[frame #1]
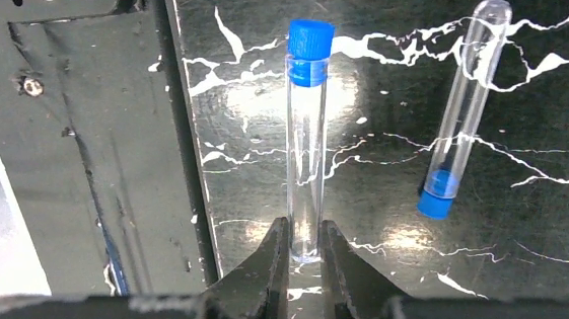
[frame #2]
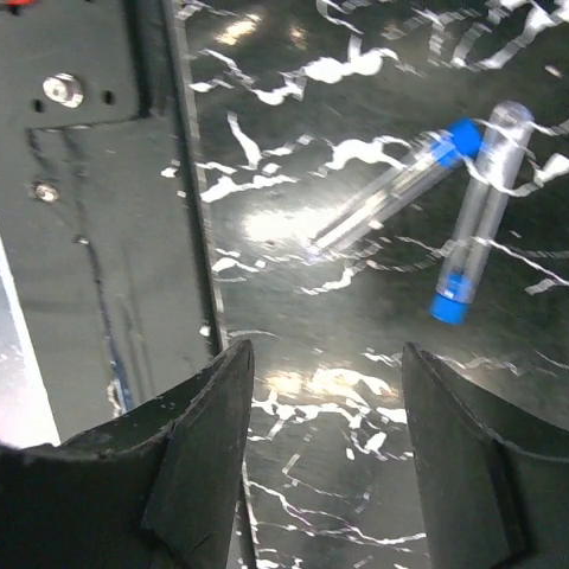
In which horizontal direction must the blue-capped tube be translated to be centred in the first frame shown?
left
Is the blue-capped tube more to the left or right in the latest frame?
right
